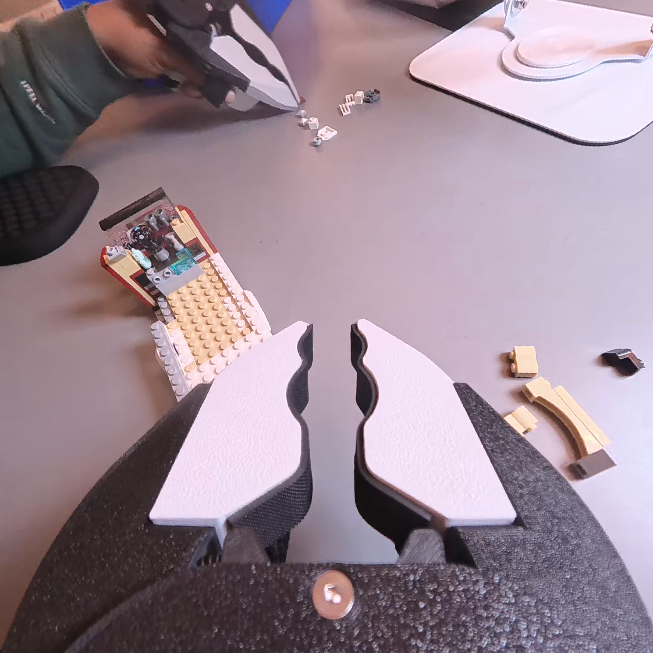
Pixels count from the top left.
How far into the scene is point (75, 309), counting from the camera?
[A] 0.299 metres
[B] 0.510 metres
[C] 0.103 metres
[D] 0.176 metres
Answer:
[A]
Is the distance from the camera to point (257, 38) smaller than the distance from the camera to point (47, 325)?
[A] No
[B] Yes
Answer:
[A]
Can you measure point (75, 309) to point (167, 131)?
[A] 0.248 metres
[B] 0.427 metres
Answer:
[A]
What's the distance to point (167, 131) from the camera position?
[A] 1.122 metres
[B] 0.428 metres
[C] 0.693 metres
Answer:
[B]
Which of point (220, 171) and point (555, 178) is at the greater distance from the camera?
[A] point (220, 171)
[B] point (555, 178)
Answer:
[A]
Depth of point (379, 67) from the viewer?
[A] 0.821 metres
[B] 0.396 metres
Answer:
[B]
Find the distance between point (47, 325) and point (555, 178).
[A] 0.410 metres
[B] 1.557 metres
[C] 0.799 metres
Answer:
[A]
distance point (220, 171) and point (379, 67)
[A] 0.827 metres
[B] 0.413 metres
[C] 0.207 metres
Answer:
[C]
